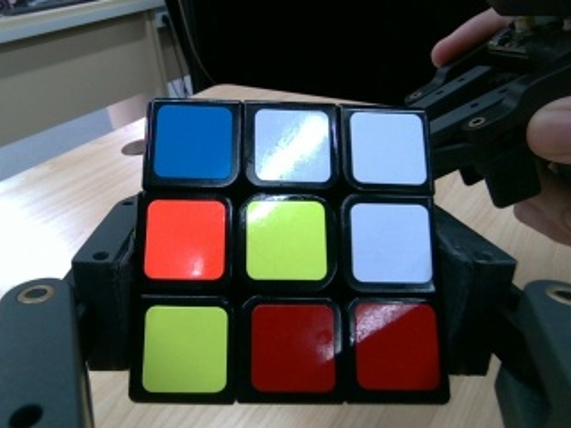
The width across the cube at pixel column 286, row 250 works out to 6 cm.
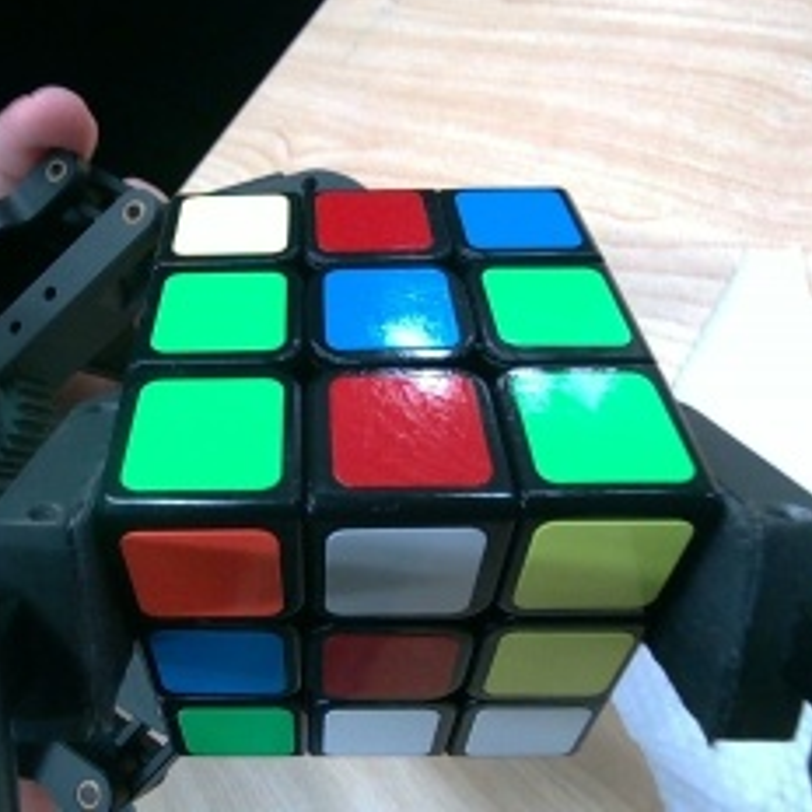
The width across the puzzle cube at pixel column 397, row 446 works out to 6 cm.
